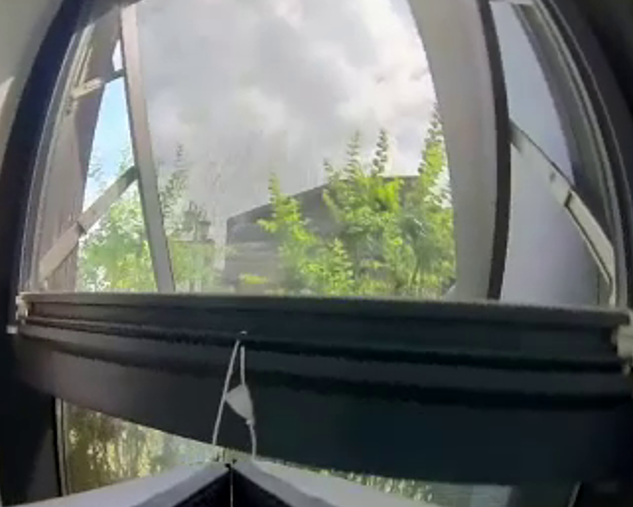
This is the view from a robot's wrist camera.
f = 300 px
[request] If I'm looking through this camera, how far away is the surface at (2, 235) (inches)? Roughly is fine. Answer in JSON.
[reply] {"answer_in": 11}
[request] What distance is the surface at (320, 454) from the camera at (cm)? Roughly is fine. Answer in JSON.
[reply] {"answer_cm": 20}
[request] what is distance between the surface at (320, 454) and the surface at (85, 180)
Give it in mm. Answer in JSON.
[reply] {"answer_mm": 578}
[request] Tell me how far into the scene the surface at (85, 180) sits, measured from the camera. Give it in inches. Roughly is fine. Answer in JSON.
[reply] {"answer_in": 18}
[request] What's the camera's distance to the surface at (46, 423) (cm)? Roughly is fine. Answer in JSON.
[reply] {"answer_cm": 31}
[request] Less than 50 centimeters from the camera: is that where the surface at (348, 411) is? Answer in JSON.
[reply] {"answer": true}
